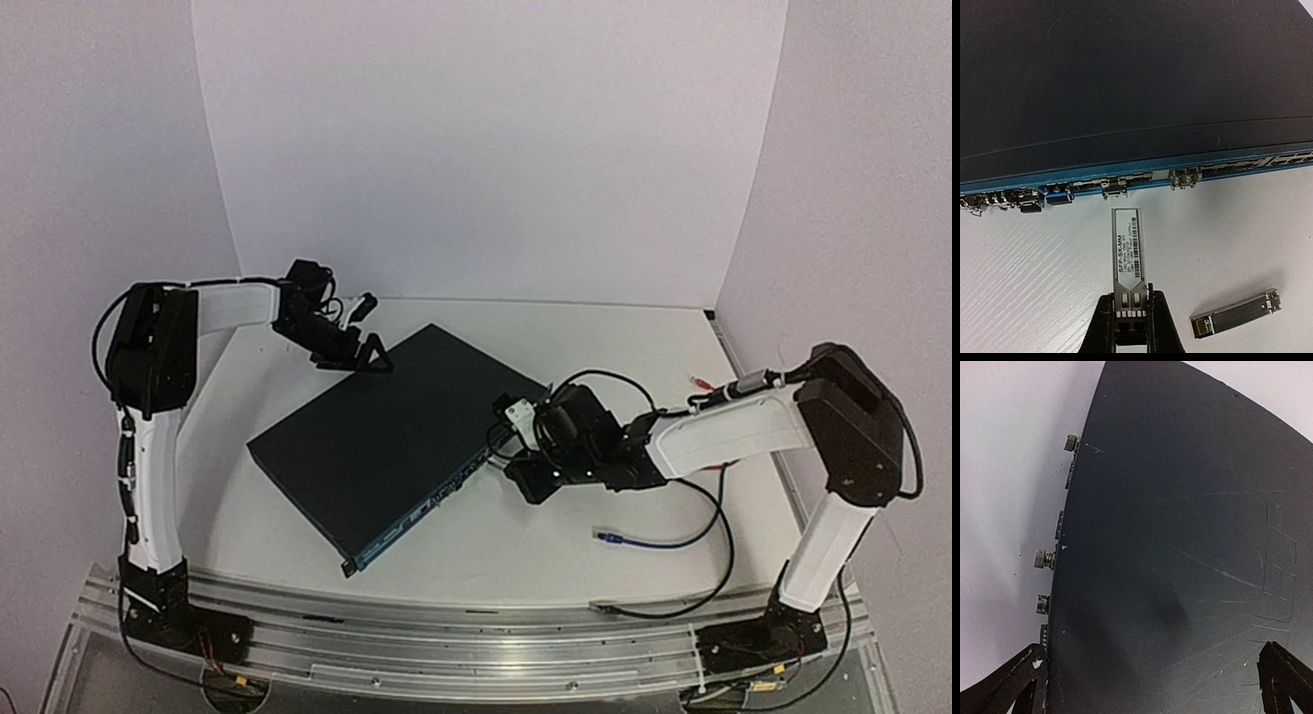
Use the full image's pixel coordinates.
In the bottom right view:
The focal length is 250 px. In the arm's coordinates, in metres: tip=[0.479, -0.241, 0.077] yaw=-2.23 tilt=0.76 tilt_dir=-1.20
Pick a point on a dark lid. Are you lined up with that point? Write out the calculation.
Dark lid: pixel (1205, 545)
Where the gripper would land if lowered straight down: (1133, 650)
Gap right in the image ≈ 0.040 m
Gap up in the image ≈ 0.054 m
Image right, in the arm's axes = (cos(yaw), sin(yaw)) = (cos(-2.23), sin(-2.23)) = (-0.612, -0.790)
Image up, in the arm's axes = (-sin(yaw), cos(yaw)) = (0.790, -0.612)
Move = gap right · image right + gap up · image up = 0.040 · (-0.612, -0.790) + 0.054 · (0.790, -0.612) = (0.018, -0.065) m
Goal = tip + move = (0.479, -0.241) + (0.018, -0.065) = (0.497, -0.306) m
Length of the move = √(0.018² + (-0.065)²) = 0.067 m
Lined up (within 0.02 m)? 0.067 ≥ 0.02, so no
